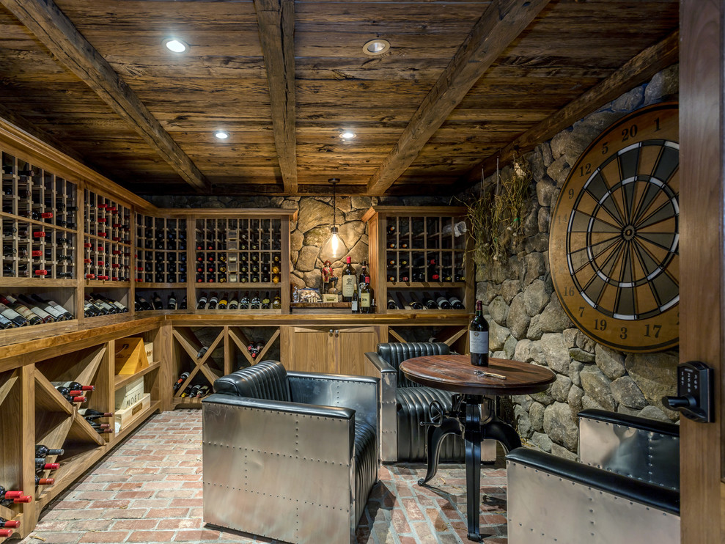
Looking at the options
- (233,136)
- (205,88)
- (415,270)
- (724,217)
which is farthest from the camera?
(415,270)

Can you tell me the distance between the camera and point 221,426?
205 cm

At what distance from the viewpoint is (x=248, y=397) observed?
2090 millimetres

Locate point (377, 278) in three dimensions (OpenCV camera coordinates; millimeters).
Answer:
(163, 69, 4480)

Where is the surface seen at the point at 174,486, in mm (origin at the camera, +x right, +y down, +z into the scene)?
(-1208, 1374, 2568)

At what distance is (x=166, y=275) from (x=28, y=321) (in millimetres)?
2054

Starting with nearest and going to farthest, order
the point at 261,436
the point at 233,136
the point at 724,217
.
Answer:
the point at 724,217, the point at 261,436, the point at 233,136

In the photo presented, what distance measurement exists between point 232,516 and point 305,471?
1.74ft

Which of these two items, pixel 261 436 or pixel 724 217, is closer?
pixel 724 217

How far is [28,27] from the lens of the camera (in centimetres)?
174

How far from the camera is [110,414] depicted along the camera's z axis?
9.71 feet

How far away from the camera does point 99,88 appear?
2.23m

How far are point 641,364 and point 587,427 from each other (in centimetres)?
60

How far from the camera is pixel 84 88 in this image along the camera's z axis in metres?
2.39

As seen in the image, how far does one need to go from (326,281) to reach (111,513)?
123 inches

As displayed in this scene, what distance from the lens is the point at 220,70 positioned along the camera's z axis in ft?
7.26

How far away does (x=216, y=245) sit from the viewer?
4411mm

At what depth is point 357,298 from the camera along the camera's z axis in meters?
4.68

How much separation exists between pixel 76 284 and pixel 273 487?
7.07 feet

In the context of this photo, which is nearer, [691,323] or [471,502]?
[691,323]

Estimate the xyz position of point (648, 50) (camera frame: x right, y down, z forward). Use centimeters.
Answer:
(142, -110, 199)

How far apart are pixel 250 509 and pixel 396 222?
3111mm

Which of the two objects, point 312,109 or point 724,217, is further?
point 312,109
